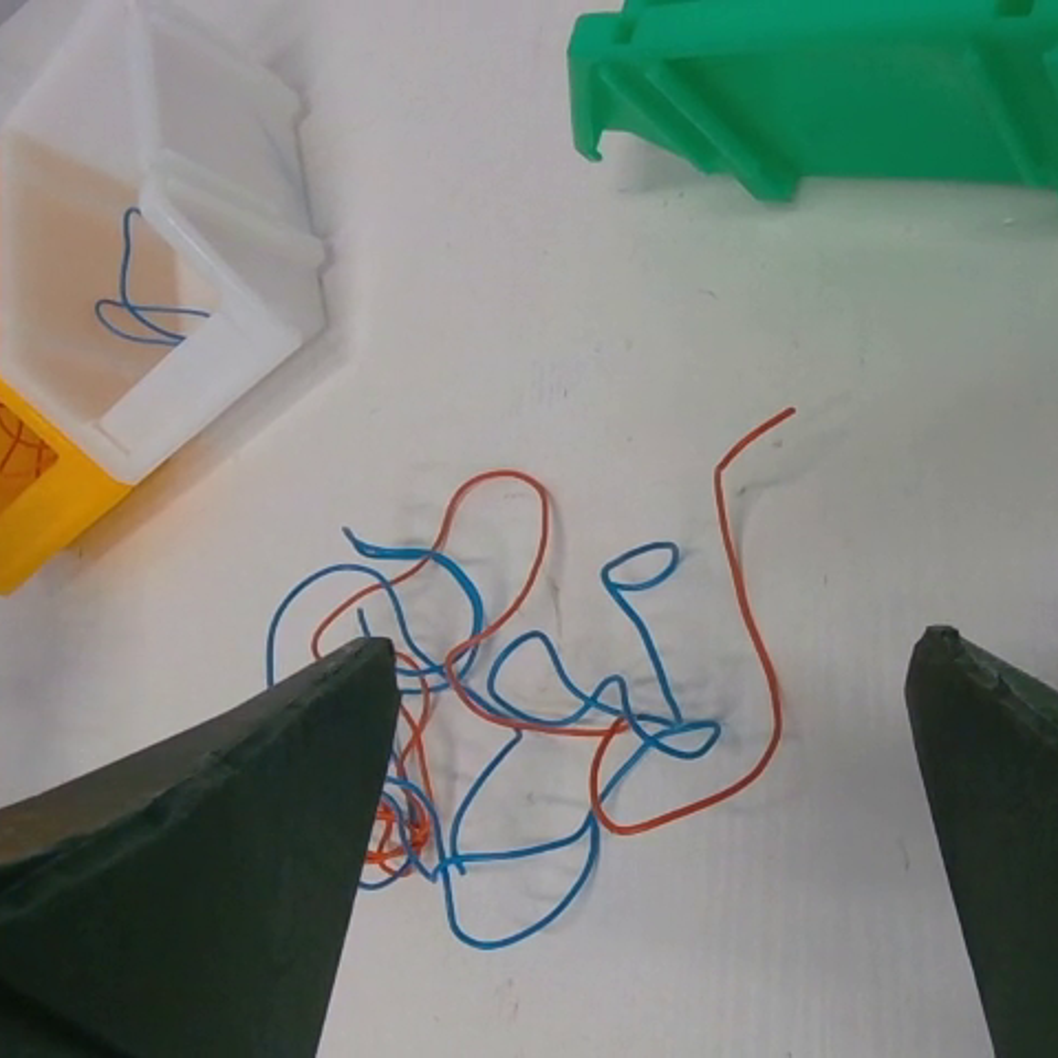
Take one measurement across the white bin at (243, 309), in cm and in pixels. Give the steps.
Actual span ≈ 17.5 cm
Edge pixels: (16, 389), (278, 79)
Span in the image = sqrt((278 - 16)^2 + (389 - 79)^2) = 406 px
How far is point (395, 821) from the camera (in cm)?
31.9
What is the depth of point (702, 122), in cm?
23.2
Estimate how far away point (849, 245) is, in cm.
26.3
